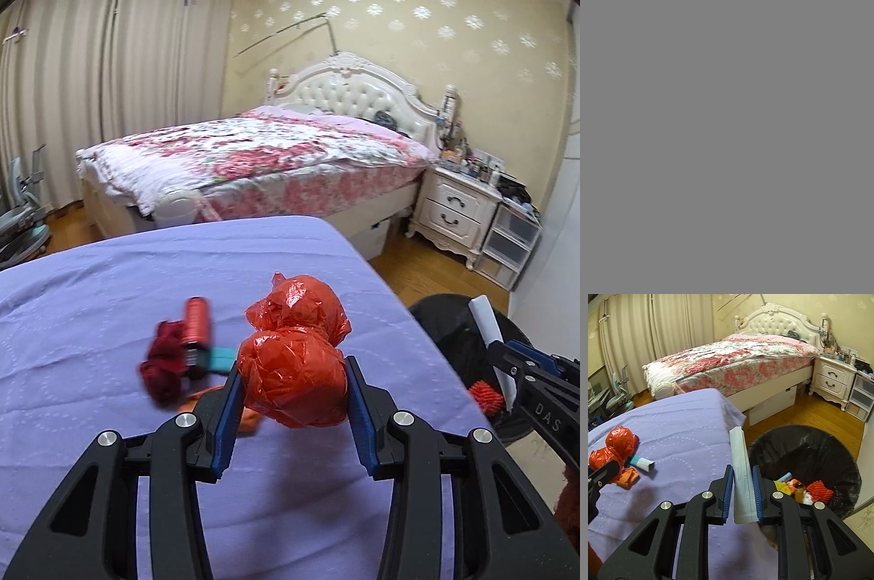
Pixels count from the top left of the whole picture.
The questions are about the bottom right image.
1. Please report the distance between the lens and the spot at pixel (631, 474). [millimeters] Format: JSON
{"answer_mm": 176}
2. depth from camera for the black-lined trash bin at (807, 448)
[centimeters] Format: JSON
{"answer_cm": 32.2}
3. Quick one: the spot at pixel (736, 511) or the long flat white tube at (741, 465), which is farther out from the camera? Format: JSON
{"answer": "long flat white tube at (741, 465)"}
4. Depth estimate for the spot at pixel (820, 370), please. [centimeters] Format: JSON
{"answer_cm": 121.2}
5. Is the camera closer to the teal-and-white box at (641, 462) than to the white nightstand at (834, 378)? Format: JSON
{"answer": true}
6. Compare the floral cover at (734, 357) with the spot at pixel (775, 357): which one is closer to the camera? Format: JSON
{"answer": "floral cover at (734, 357)"}
